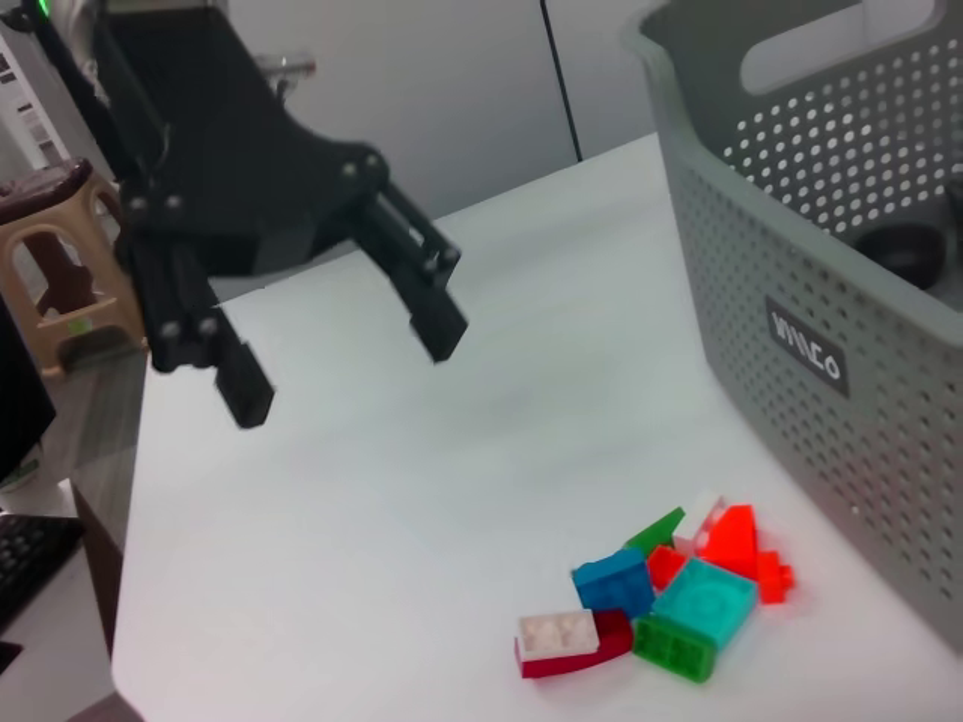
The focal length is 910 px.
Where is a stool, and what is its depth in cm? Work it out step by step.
Location: (48, 206)
Edge pixels: (45, 169), (77, 336)
Size in the image = √((77 − 45)² + (336 − 169)²) = 170 px
Physical size ≈ 45.7 cm
Distance from the camera = focal length × physical size / size in the image = 910 × 45.7 / 170 = 244.6 cm
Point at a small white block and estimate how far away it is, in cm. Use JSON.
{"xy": [703, 512], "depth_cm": 41.7}
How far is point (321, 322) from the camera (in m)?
0.699
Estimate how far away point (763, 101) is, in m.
0.475
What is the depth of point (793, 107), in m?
0.481
